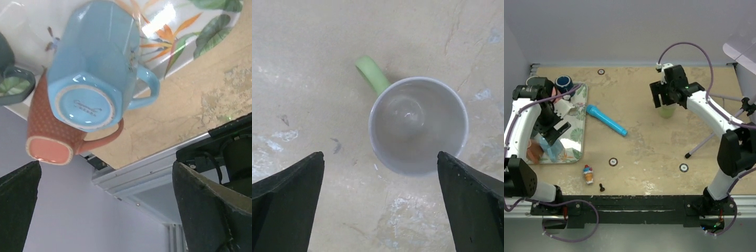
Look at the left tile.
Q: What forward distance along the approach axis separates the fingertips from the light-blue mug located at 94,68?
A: About 6 centimeters
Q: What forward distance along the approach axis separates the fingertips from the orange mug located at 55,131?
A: About 7 centimeters
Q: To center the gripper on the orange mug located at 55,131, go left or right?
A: Left
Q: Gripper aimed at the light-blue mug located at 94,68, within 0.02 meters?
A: No
